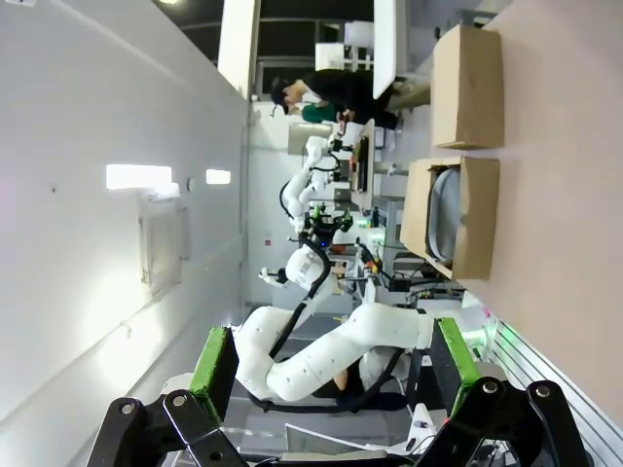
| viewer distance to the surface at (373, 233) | 7.8 ft |
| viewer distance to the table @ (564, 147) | 1.3 ft |
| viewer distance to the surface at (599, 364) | 1.0 ft |
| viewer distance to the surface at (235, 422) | 10.7 ft |
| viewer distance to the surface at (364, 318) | 2.9 ft |
